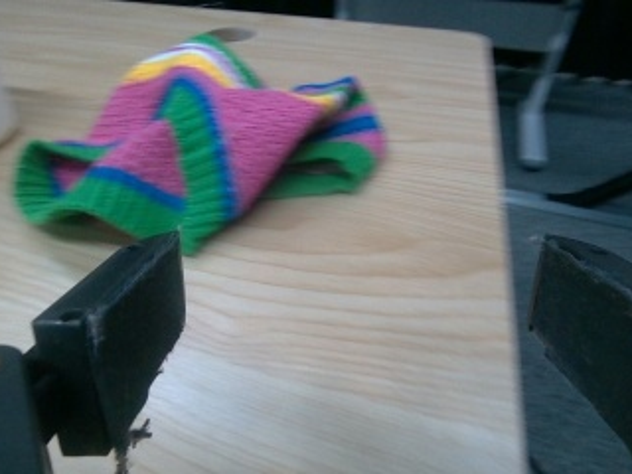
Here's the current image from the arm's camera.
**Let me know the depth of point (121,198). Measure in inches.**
Approximately 6.9 in.

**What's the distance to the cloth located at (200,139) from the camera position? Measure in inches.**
The cloth located at (200,139) sits about 7.4 in away.

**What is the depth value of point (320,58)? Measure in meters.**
Roughly 0.379 m from the viewpoint.

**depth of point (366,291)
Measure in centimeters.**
Depth: 17.6 cm.

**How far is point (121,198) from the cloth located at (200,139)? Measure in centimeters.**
Around 4.2 cm, point to point.

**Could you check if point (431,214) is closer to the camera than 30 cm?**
Yep.

